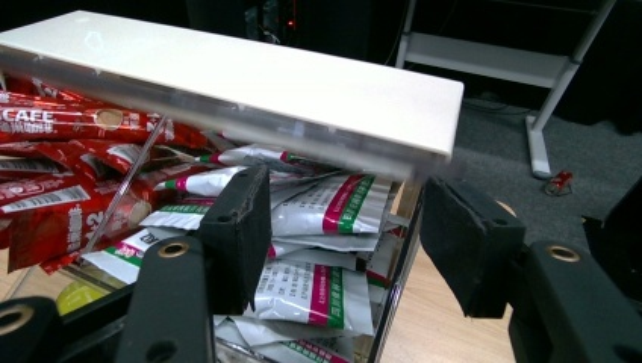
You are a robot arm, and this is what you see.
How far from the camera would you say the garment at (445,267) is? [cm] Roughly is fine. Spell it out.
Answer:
Not in frame.
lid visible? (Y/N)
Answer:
Y.
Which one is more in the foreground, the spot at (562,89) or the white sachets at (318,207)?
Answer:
The white sachets at (318,207).
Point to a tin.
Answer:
Tin not found.
